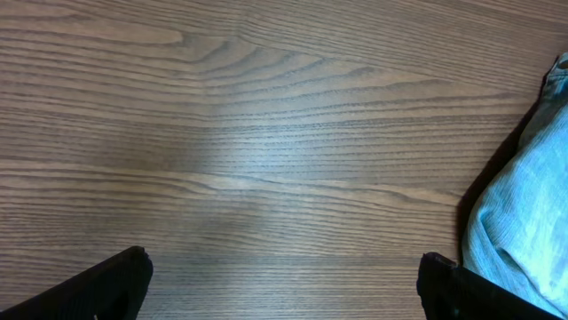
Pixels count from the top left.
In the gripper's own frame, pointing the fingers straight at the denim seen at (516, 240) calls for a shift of 23.0 centimetres to the right and 12.4 centimetres down.
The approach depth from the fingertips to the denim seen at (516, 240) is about 15.0 centimetres.
